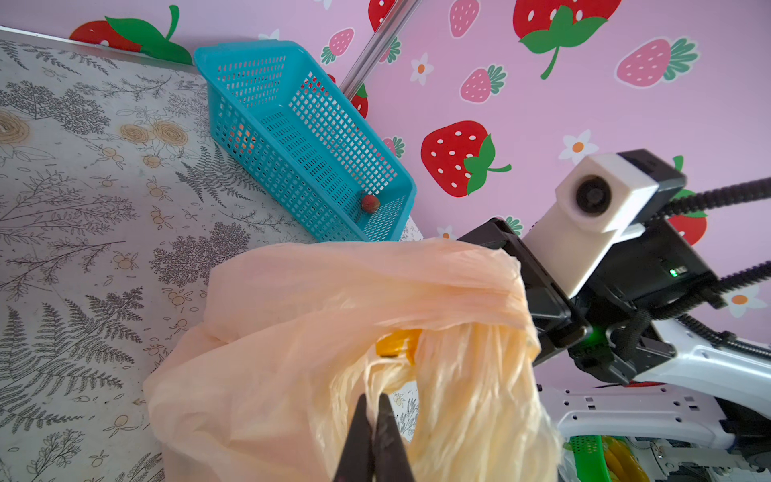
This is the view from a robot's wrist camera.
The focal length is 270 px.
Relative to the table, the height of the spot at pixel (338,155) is 0.022 m.
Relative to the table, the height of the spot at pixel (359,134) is 0.085 m.
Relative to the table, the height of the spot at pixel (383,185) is 0.052 m.
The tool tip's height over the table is 0.267 m.
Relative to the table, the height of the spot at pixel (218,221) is 0.000 m.
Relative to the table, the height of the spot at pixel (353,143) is 0.063 m.
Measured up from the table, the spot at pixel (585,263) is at 0.328 m.
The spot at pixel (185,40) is 0.020 m above the table.
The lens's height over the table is 0.349 m.
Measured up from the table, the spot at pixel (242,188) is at 0.000 m.
